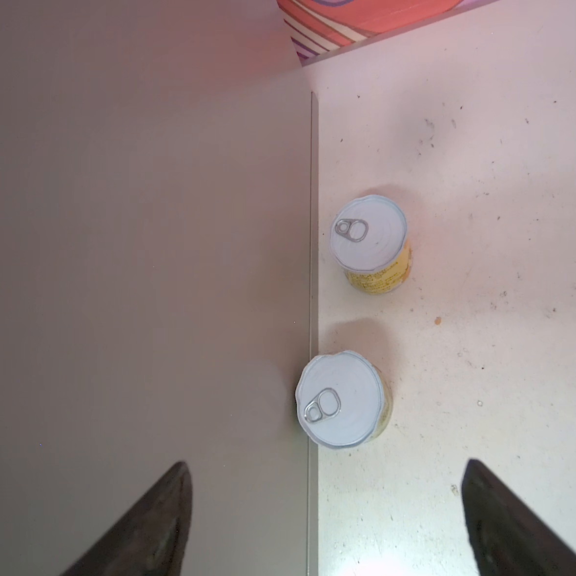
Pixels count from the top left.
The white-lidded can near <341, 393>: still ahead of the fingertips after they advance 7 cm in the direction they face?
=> Yes
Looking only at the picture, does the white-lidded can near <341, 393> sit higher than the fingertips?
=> Yes
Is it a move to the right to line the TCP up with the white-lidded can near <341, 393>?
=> Yes
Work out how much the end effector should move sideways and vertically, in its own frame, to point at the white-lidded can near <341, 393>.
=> Right by 2.0 cm, down by 10.4 cm
